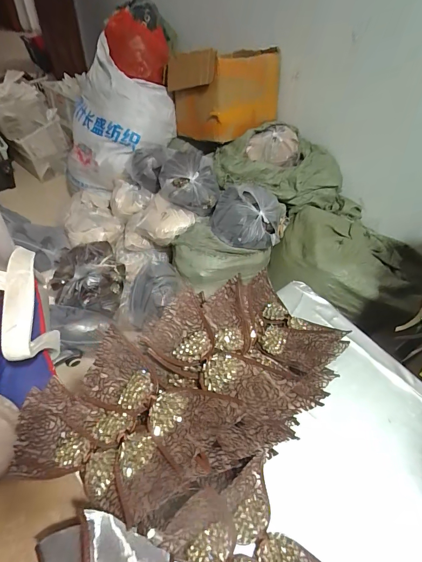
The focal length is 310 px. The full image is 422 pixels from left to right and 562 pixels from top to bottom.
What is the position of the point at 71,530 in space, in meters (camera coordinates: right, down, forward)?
(-0.153, 0.275, 0.345)

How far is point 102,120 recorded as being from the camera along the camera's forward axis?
1422mm

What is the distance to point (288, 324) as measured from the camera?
0.593 m

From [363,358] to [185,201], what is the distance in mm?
930

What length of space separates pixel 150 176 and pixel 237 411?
3.981 feet

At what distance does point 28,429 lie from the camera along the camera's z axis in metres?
0.439

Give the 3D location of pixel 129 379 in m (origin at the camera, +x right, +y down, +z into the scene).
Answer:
(-0.115, 0.139, 0.445)

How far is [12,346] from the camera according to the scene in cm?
56.6

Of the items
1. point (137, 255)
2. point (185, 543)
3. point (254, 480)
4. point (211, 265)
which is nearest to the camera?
point (185, 543)

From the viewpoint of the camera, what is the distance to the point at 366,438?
0.503 m

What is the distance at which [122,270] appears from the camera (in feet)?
4.381

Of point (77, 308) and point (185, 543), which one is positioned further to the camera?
point (77, 308)

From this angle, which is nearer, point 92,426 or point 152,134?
point 92,426

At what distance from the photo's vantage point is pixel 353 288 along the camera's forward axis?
1.107 m

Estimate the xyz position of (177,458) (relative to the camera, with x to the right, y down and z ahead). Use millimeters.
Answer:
(-40, 211, 372)

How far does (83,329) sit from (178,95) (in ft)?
3.538

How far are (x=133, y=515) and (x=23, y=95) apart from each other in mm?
1991

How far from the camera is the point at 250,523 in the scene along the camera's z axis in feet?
1.313

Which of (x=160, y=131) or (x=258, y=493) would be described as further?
(x=160, y=131)

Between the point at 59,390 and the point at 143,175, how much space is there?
112.6cm

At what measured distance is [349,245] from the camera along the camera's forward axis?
3.861 feet

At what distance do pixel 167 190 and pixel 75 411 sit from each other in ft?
3.306

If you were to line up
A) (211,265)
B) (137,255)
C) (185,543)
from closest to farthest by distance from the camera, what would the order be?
(185,543), (211,265), (137,255)
